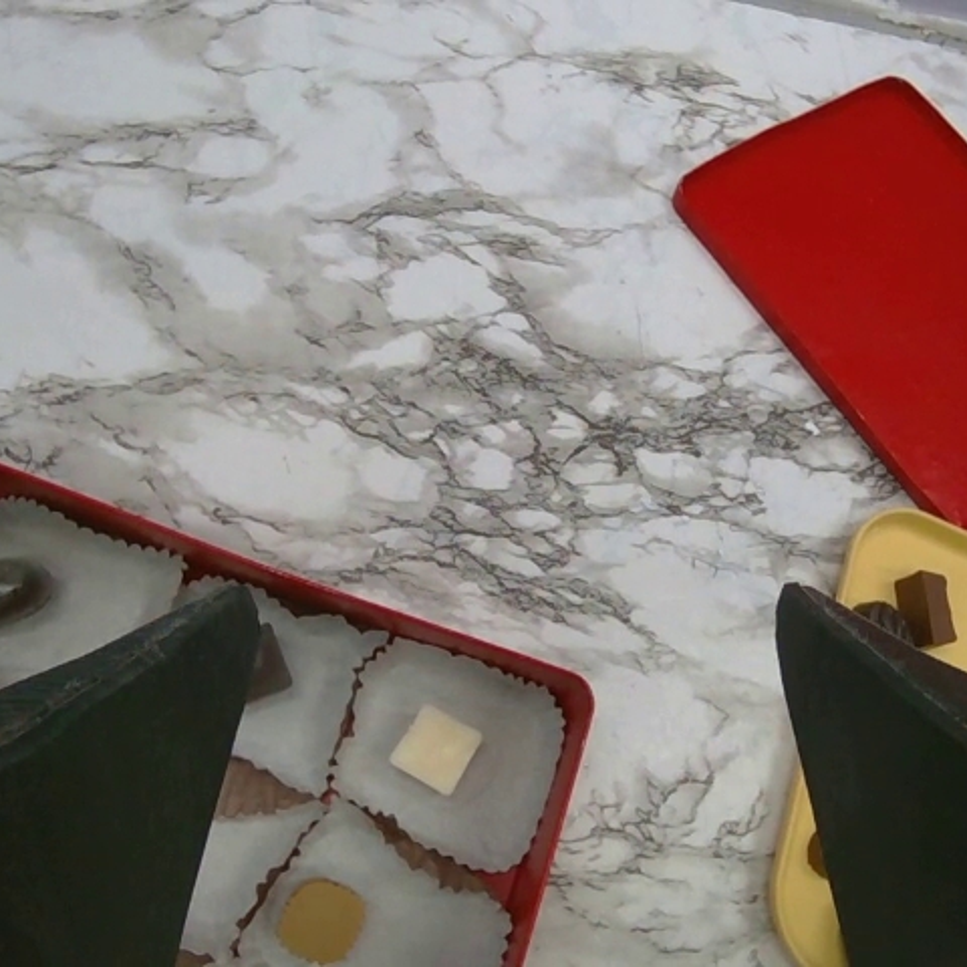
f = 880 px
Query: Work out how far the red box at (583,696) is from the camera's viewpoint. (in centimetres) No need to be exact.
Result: Around 32 cm
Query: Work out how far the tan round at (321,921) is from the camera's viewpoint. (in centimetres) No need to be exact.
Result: Around 31 cm
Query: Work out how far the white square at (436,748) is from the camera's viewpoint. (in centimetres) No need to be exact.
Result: Around 34 cm
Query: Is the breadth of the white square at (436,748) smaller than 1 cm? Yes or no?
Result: No
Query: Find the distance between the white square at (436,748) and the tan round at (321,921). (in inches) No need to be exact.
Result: Around 3 in
